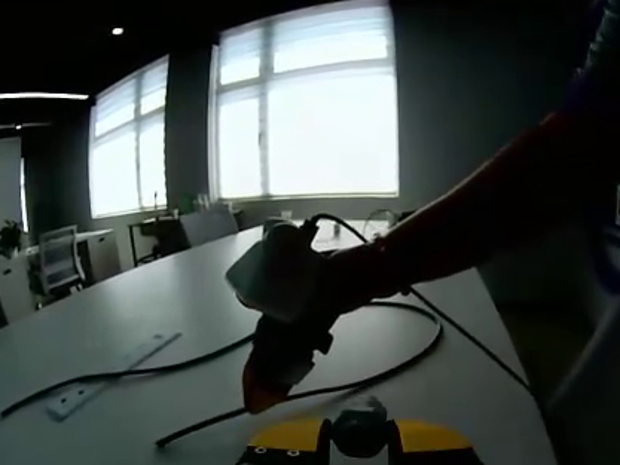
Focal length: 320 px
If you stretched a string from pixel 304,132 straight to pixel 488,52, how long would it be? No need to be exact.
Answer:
1.7 m
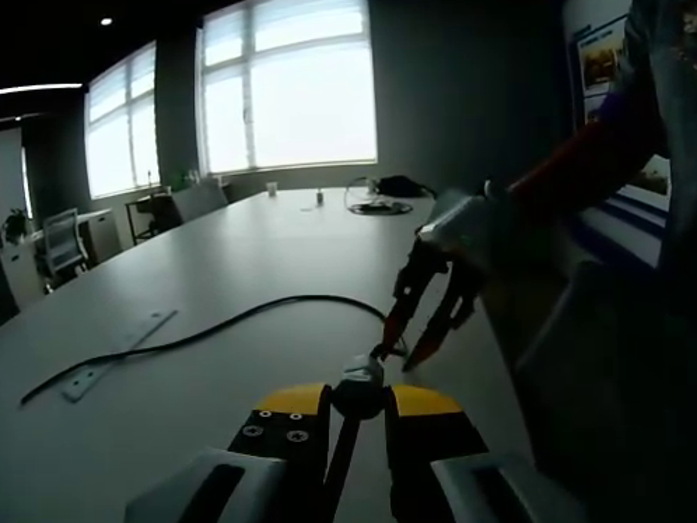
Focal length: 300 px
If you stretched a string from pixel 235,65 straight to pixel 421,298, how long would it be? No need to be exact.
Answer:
2.9 m
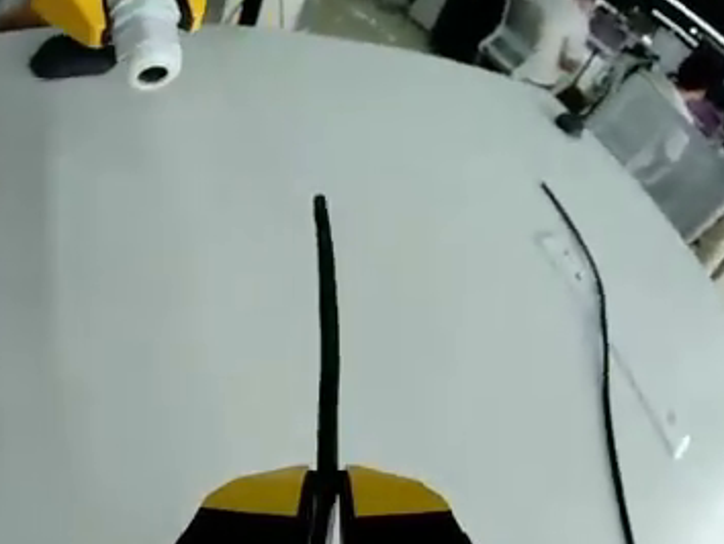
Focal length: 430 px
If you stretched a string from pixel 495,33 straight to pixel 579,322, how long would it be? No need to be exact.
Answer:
2.8 m
